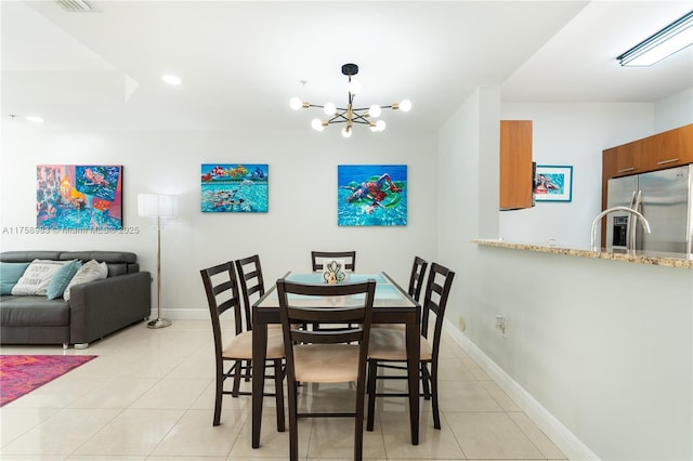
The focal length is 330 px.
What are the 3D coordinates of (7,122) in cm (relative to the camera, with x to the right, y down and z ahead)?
(-429, -136, 418)

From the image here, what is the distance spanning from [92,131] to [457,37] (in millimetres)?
4668

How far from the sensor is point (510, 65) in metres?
2.57

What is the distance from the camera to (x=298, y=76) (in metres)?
2.78

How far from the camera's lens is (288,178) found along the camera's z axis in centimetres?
438

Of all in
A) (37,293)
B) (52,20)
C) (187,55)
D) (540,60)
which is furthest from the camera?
(37,293)

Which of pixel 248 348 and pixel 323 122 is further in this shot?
pixel 323 122

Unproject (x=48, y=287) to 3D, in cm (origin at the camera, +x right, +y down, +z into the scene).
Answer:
(-328, 63, 363)

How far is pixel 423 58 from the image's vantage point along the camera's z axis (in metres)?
2.47

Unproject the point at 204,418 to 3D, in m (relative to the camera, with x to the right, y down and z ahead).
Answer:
(-0.91, 1.20, 2.11)

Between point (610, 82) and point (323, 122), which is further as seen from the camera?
point (610, 82)

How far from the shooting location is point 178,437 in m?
1.91

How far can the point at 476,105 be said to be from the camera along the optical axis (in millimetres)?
3018

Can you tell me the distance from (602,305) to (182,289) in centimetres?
445

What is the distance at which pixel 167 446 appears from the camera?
1837 millimetres

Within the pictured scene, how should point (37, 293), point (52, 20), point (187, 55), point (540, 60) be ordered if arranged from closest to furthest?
point (52, 20) → point (187, 55) → point (540, 60) → point (37, 293)

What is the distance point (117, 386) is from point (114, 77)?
9.73 ft

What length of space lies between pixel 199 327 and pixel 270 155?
235cm

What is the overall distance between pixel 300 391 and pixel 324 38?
2.51 meters

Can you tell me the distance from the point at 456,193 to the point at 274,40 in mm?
2360

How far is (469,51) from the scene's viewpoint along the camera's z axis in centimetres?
236

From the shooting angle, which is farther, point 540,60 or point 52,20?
point 540,60

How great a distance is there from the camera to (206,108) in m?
3.60
